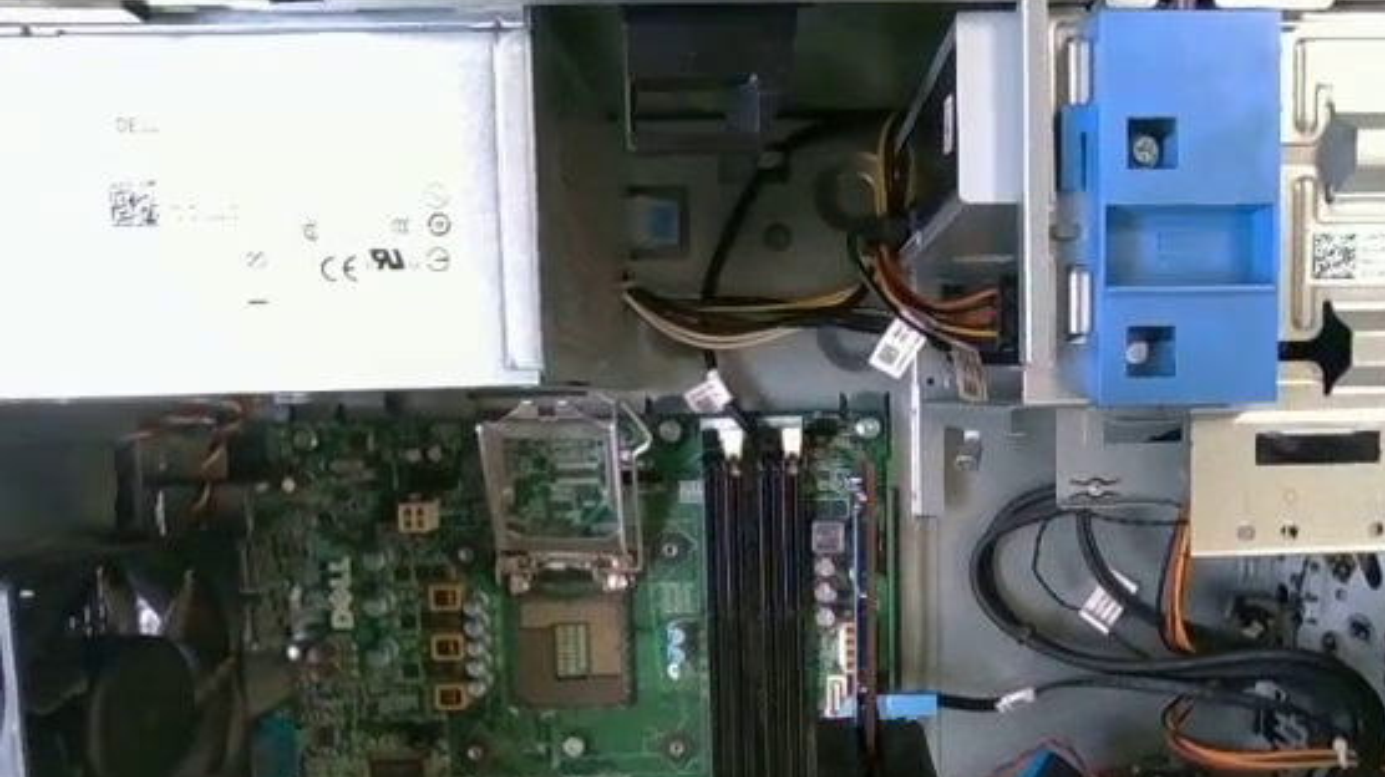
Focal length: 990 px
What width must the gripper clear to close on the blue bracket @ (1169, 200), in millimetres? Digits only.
45

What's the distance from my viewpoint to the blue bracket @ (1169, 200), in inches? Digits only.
8.0

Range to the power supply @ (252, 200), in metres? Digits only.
0.210

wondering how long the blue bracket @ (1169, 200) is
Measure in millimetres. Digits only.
81

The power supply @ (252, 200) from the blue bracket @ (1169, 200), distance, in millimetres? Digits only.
195

